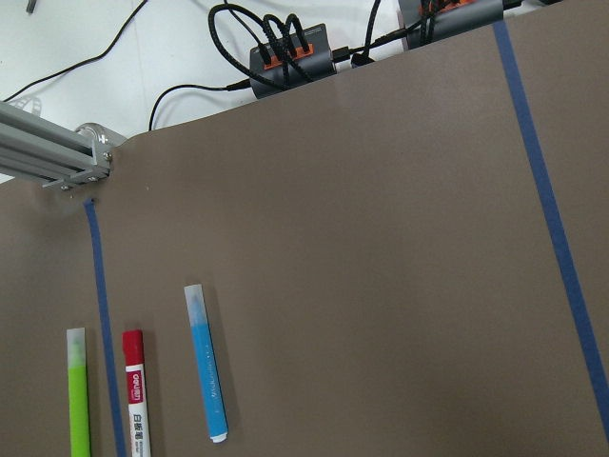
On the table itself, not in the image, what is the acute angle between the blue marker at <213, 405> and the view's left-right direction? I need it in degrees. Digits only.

76

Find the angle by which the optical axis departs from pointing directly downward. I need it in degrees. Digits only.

17

